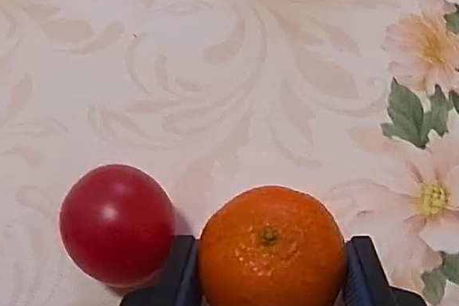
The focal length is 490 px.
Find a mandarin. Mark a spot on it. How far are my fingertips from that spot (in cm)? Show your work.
Where the fingertips would meet: at (274, 263), depth: about 12.9 cm
Mandarin: at (270, 251), depth: about 10.2 cm
Forward = object depth - fingertip depth = 10.2 - 12.9 = -2.7 cm
Right of the fingertips: about -0.1 cm
Down from the fingertips: about -1.0 cm
Distance = sqrt(forward^2 + right^2 + down^2) = sqrt((-2.7)^2 + (-0.1)^2 + (-1.0)^2) = 2.9 cm
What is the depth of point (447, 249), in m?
0.13
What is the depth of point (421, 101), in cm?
15.6
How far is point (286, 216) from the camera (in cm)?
10.7
